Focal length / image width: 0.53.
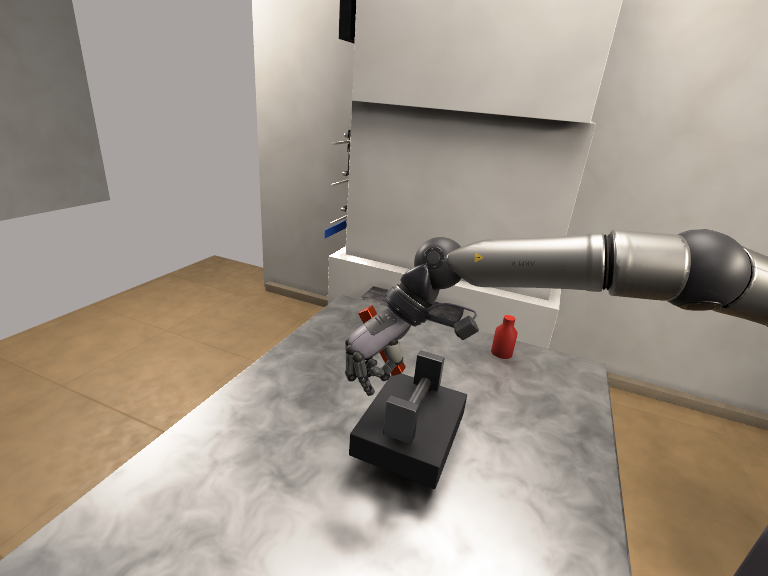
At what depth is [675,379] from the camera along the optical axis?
2.26m

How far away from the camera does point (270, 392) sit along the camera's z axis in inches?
31.59

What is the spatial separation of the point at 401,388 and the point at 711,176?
1.96 meters

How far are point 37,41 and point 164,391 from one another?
406.3cm

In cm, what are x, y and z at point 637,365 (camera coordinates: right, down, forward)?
(138.7, 42.4, 230.9)

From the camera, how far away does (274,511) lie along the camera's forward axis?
579 mm

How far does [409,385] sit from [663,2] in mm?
2013

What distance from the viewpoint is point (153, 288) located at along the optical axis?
3.00 meters

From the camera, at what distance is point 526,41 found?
50.64 inches

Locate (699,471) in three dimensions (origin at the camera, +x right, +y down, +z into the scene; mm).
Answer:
(1376, 800, 1840)

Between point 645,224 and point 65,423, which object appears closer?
point 65,423

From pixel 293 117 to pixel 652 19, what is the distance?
1.87 metres

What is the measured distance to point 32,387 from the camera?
198.6cm

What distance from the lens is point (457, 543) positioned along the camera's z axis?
55.8 centimetres

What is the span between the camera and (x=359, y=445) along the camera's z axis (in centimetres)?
63.2

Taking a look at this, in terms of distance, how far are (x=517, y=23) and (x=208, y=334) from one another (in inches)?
86.35

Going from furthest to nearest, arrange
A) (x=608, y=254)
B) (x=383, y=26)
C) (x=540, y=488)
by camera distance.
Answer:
(x=383, y=26), (x=540, y=488), (x=608, y=254)

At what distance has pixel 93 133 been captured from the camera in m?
4.62

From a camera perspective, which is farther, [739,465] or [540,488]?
[739,465]

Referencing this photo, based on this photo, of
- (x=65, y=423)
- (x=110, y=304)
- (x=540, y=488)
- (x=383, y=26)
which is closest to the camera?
(x=540, y=488)

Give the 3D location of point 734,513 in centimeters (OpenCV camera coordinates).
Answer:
(137.5, 88.5, 165.5)

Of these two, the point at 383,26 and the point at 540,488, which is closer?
the point at 540,488

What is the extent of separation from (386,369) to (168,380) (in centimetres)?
190.1
